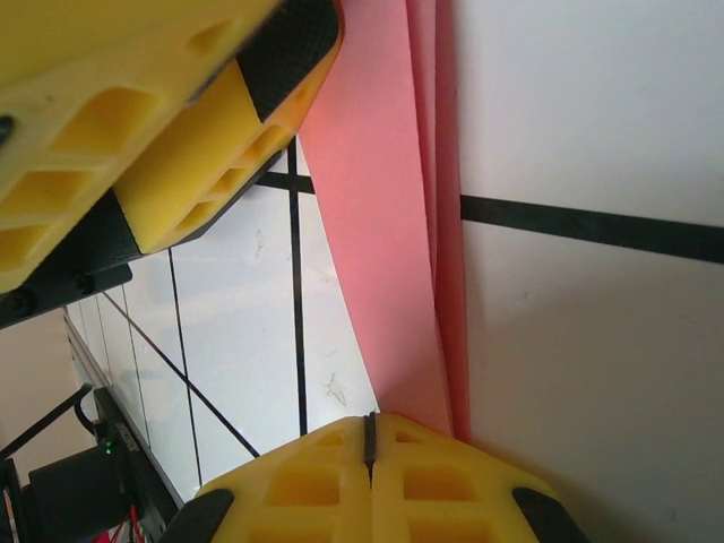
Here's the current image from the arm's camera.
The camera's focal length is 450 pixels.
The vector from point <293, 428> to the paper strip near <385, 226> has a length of 80mm.
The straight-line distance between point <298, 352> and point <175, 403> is 144mm.
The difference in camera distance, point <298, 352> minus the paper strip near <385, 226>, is 40mm.
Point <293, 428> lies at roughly 136mm from the camera.
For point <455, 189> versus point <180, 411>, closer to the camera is point <455, 189>.
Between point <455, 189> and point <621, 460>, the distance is 46mm.
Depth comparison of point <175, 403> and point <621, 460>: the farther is point <175, 403>.
